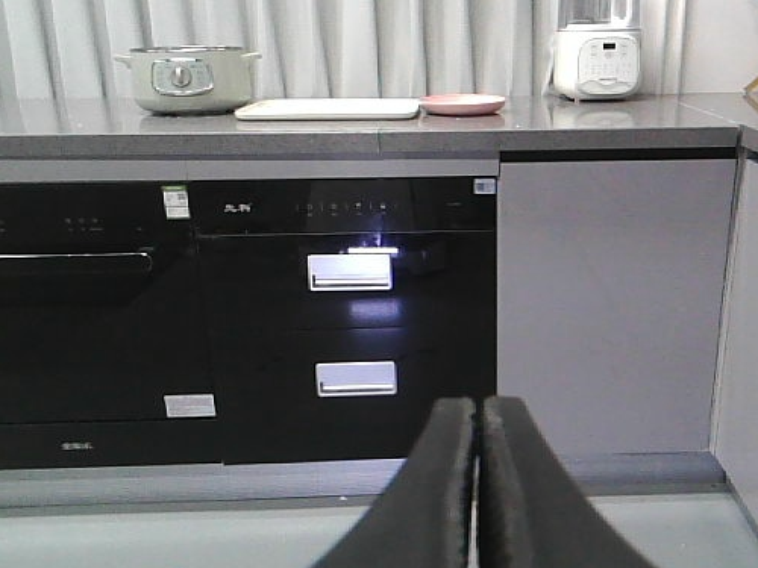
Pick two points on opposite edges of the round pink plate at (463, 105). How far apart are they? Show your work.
True span ≈ 18.2 cm
Edge pixels: (420, 105), (504, 105)
Apparent span = 504 − 420 = 84 px
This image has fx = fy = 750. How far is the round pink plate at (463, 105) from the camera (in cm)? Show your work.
Distance from the camera = focal length × true span / apparent span = 750 × 18.2 / 84 = 162.5 cm
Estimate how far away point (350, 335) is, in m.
1.49
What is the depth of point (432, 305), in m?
1.48
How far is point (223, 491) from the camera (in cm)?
160.9
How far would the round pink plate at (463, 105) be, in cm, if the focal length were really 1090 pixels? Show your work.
Distance from the camera = focal length × true span / apparent span = 1090 × 18.2 / 84 = 236.2 cm
